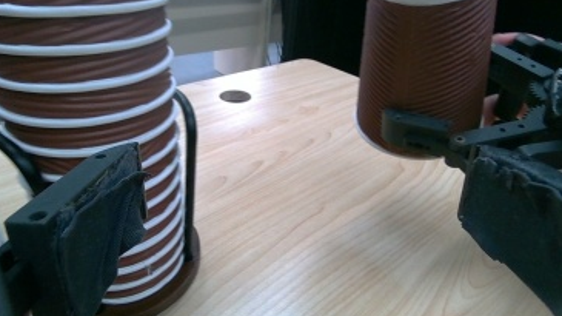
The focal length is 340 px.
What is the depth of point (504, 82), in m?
0.223
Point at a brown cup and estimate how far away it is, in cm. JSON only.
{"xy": [430, 16], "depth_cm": 17.9}
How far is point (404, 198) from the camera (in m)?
0.339
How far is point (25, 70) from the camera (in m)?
0.133
